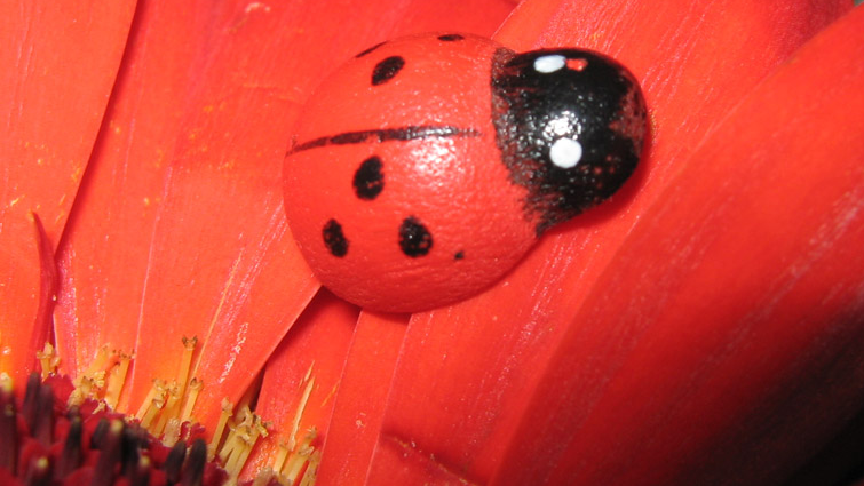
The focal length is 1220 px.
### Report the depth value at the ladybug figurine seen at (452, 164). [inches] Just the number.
1.6

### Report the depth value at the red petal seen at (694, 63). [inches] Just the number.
1.6

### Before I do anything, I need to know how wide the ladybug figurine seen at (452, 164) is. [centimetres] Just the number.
0.9

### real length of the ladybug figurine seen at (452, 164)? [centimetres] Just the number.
1.2

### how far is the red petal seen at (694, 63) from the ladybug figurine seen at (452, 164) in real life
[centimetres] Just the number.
0.9

